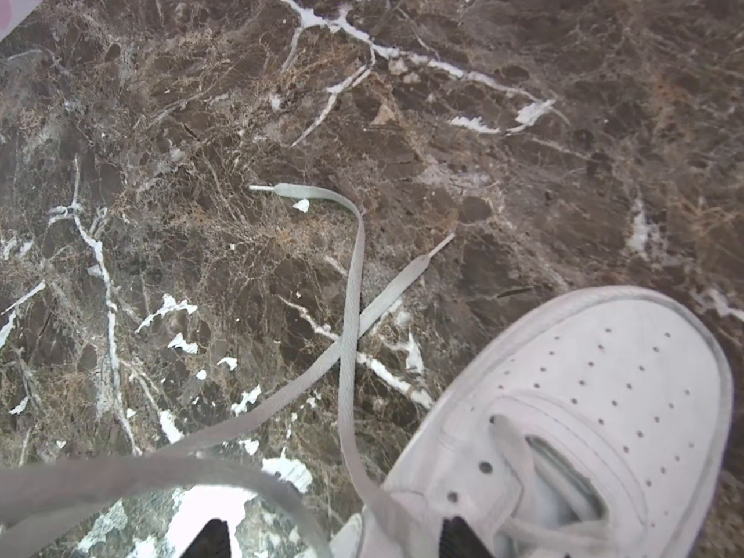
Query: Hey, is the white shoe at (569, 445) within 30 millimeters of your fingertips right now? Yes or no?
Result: No.
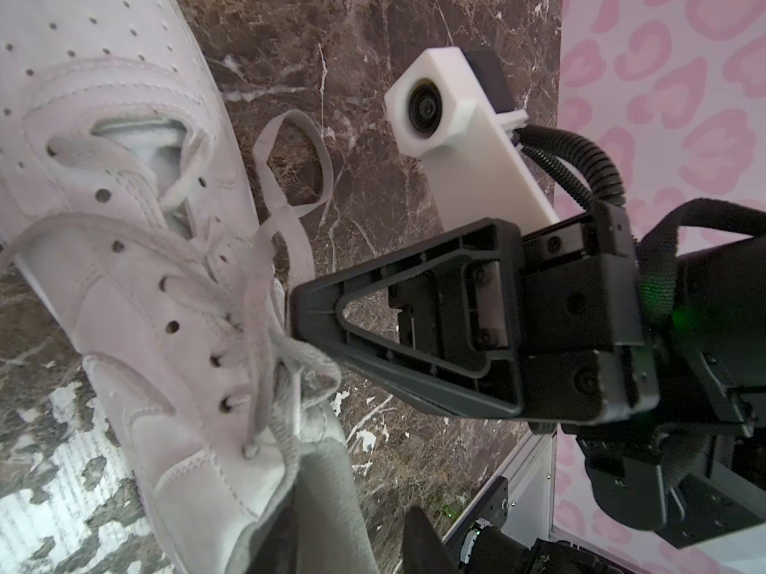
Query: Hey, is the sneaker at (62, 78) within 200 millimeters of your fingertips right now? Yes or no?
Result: Yes.
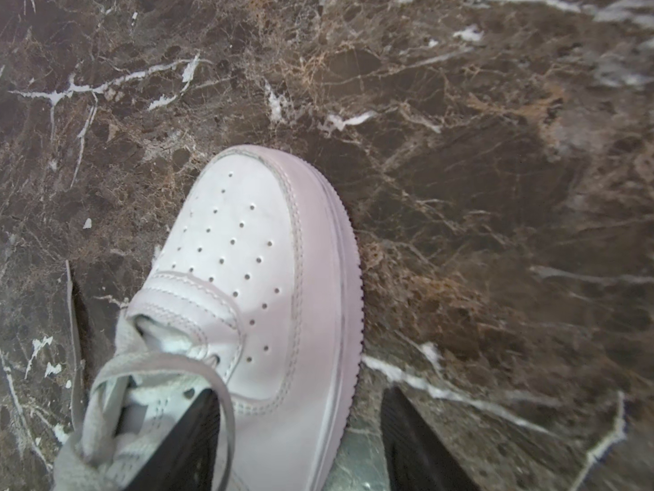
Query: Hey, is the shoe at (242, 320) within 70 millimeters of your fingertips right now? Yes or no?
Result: Yes.
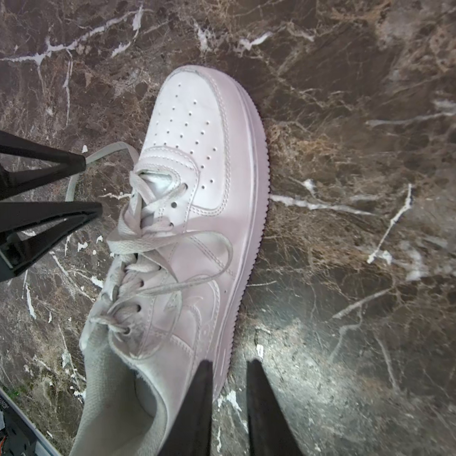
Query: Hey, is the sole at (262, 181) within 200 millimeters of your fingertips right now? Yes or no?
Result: Yes.
